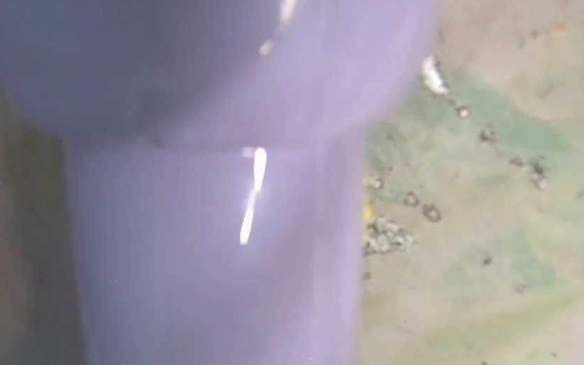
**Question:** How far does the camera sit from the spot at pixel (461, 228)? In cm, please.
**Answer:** Around 9.0 cm.

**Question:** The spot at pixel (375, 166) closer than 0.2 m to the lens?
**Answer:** yep

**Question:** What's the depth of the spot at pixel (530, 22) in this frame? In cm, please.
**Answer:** I'd estimate 8.1 cm.

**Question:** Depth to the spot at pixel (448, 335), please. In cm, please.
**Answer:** The camera is 9.6 cm from the spot at pixel (448, 335).

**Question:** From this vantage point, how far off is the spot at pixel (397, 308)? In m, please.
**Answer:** 0.092 m.

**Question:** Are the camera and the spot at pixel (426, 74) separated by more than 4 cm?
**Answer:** yep

